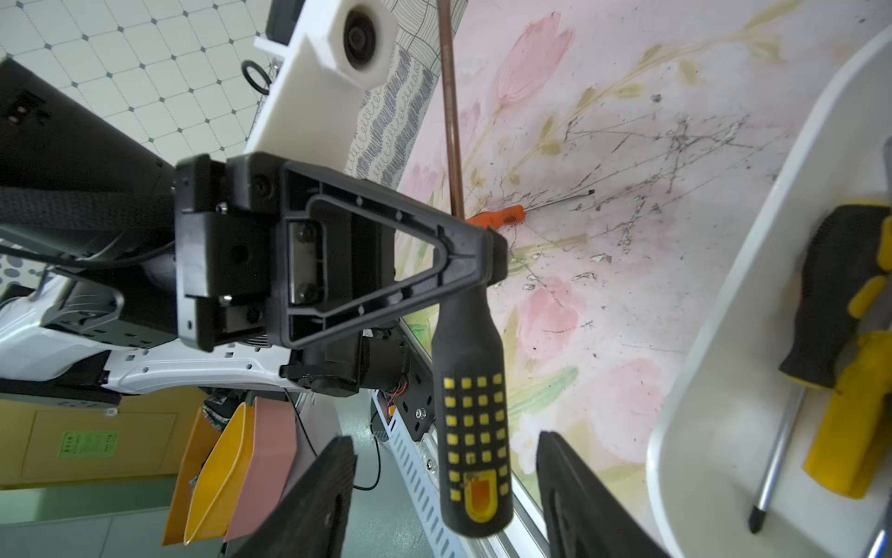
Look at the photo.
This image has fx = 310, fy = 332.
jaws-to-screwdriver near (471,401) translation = Right by 0.9 cm, up by 1.0 cm, forward by 0.9 cm.
